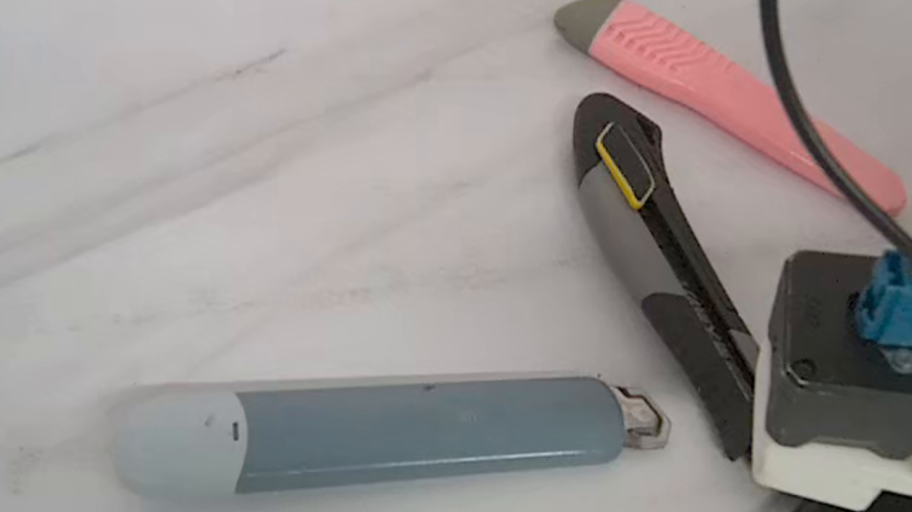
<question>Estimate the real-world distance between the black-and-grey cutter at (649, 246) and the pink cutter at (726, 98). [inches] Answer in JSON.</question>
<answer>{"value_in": 3.7}</answer>
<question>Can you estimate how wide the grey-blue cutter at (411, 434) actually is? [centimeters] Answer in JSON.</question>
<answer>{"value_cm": 2.9}</answer>
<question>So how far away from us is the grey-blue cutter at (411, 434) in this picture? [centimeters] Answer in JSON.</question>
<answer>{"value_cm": 27.6}</answer>
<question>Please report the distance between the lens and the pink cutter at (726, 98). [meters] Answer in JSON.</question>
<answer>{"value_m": 0.389}</answer>
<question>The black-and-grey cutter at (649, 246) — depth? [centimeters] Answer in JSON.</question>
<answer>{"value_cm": 32.9}</answer>
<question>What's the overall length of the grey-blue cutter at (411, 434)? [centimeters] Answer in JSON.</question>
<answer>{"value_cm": 16.3}</answer>
